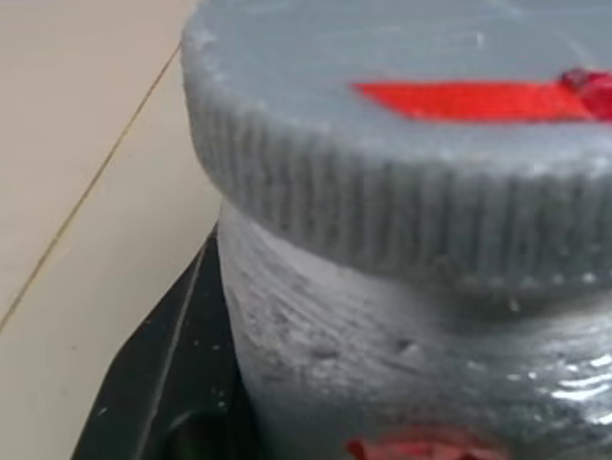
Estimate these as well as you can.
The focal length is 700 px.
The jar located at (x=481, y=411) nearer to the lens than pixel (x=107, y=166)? yes
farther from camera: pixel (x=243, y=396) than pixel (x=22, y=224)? no
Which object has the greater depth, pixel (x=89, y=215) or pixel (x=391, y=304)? pixel (x=89, y=215)
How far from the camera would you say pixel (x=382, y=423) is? 5.7 centimetres
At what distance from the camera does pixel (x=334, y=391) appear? 5.8 centimetres
